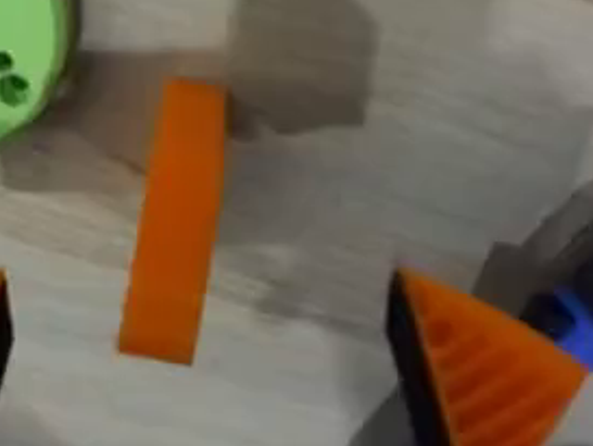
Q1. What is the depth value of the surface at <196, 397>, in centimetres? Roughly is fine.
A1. 32

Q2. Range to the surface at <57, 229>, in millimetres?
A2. 272

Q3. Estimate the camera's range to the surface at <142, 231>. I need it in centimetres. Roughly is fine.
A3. 20

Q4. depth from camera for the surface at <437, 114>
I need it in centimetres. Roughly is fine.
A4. 26

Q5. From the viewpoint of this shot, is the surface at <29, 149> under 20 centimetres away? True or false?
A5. false

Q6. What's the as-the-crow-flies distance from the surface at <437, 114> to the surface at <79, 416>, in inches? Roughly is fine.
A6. 7

